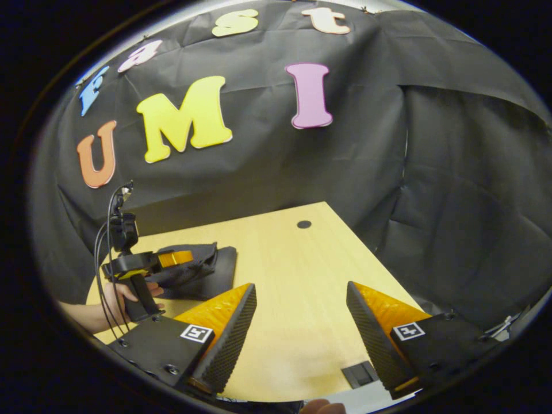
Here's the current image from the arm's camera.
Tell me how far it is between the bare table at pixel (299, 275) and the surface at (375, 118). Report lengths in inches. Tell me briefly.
Looks like 30.3 inches.
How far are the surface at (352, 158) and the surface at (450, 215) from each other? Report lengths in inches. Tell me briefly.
roughly 22.2 inches
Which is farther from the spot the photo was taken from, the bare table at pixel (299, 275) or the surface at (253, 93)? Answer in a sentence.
That would be the surface at (253, 93).
